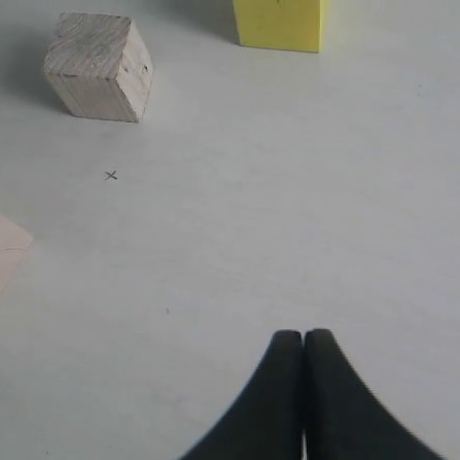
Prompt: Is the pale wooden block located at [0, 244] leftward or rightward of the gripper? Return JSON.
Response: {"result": "left"}

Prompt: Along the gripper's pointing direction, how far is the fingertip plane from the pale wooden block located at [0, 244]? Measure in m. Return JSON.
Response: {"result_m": 0.188}

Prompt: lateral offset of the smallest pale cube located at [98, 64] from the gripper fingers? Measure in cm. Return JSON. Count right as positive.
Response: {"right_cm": -12.4}

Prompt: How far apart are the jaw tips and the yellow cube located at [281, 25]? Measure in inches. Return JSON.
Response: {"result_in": 11.7}

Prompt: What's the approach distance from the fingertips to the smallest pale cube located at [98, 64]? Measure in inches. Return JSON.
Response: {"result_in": 9.5}

